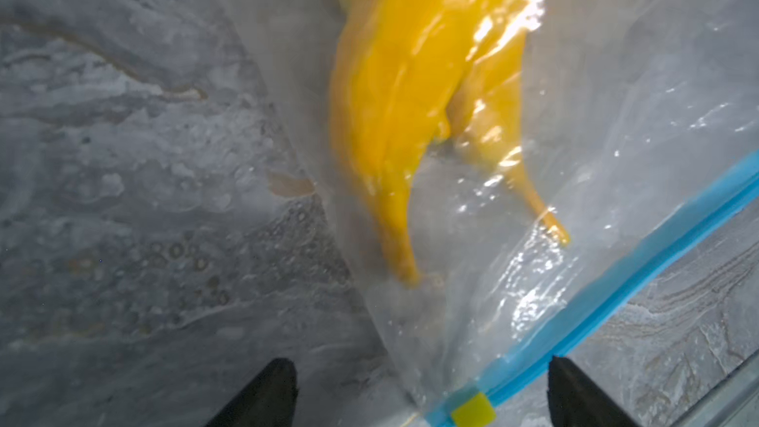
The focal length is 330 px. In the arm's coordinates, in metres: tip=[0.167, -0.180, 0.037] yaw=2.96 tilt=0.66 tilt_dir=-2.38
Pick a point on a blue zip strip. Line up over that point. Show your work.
Blue zip strip: at (526, 356)
Spot straight below the gripper: (390, 341)
Error right in the picture ~ 0.061 m
Error up in the picture ~ -0.014 m
Picture right, in the arm's axes = (cos(yaw), sin(yaw)) = (cos(2.96), sin(2.96)) = (-0.984, 0.181)
Picture up, in the arm's axes = (-sin(yaw), cos(yaw)) = (-0.181, -0.984)
Move = error right * picture right + error up * picture up = 0.061 * (-0.984, 0.181) + (-0.014) * (-0.181, -0.984) = (-0.057, 0.025) m
Goal = tip + move = (0.167, -0.180) + (-0.057, 0.025) = (0.110, -0.155) m
Distance to move = sqrt((-0.057)**2 + 0.025**2) = 0.062 m
Lined up before the move (within 0.02 m)? 0.062 >= 0.02, so no
